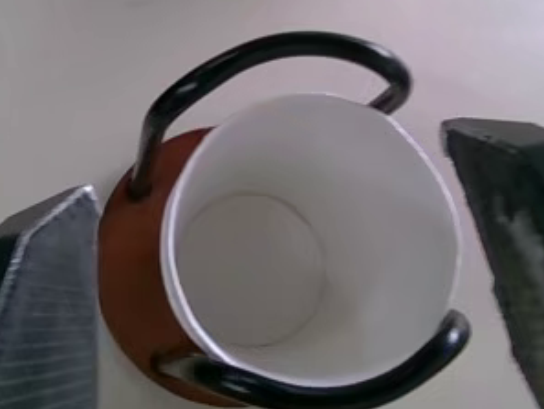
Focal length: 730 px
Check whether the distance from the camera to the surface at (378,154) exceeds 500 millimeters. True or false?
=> false
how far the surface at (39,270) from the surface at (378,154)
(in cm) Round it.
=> 15 centimeters
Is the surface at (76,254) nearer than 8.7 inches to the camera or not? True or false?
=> true
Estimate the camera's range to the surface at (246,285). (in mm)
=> 280 millimeters
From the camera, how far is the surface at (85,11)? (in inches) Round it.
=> 11 inches
